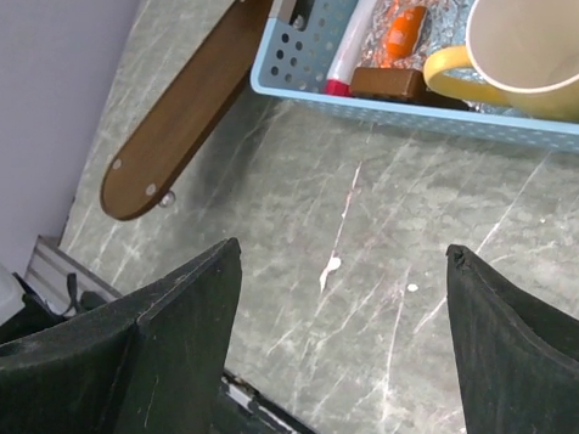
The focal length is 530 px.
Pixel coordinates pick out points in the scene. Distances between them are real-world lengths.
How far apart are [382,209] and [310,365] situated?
14.2 cm

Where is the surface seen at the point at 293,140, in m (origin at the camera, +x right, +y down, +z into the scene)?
(0.005, -0.074, 0.512)

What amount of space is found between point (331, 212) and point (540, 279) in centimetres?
19.0

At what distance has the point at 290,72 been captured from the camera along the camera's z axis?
448mm

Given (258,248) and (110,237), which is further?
(110,237)

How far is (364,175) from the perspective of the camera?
442 mm

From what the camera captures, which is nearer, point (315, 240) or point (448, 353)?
point (448, 353)

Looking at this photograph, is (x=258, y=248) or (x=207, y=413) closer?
(x=207, y=413)

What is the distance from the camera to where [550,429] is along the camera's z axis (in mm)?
63

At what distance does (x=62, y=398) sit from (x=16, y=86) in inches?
32.90

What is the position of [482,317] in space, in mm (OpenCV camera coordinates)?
(36, 19, 97)

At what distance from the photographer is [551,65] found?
1.049 feet

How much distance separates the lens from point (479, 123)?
0.289 meters

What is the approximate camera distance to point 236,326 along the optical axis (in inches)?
20.42

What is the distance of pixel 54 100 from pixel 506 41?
28.53 inches

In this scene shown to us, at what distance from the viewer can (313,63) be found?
0.462 metres

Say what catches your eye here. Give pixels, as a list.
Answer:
- toothbrush (359,17)

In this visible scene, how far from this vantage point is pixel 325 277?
0.451 m
